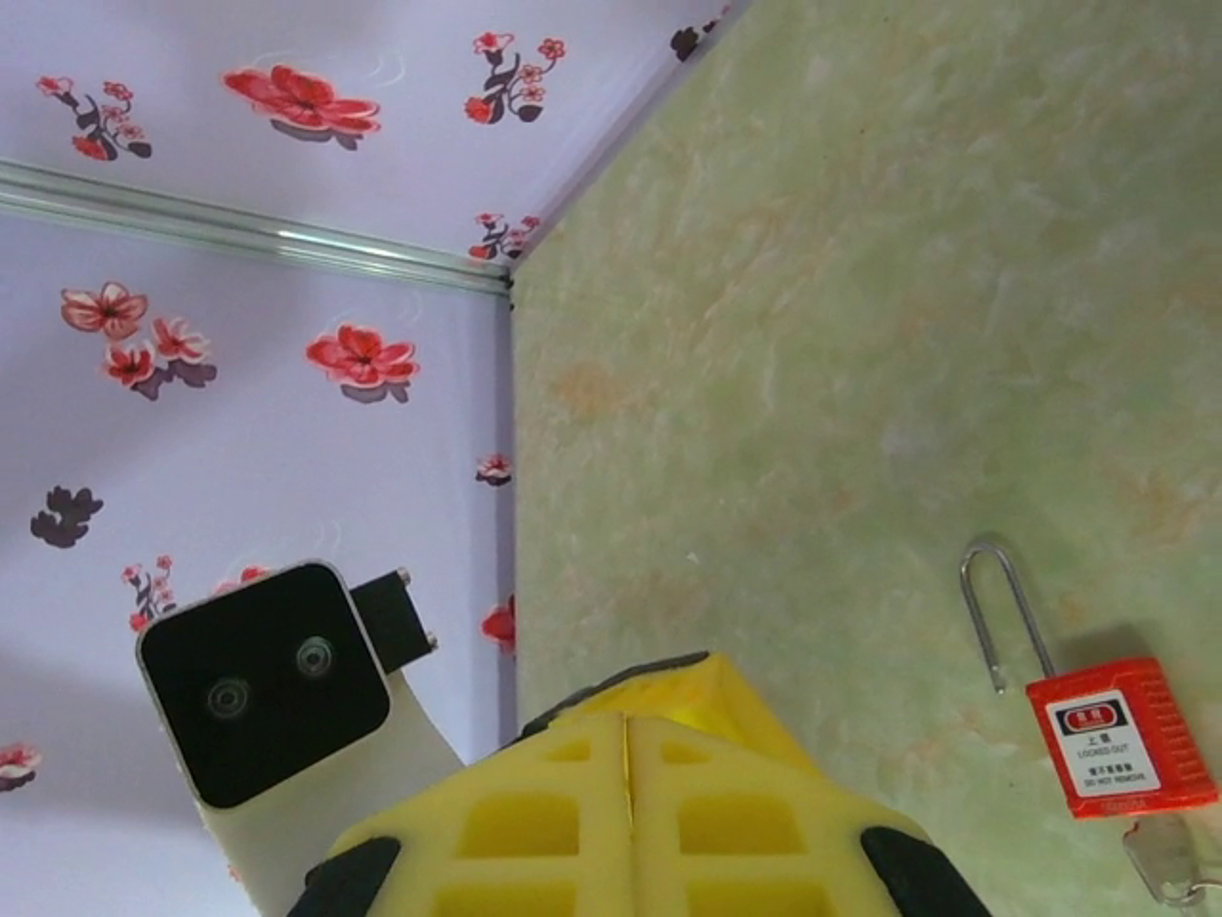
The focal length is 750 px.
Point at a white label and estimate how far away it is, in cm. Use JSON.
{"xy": [1100, 744], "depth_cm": 24.3}
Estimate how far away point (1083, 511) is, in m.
0.273
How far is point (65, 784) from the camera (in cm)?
62.5
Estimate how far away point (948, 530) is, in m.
0.323
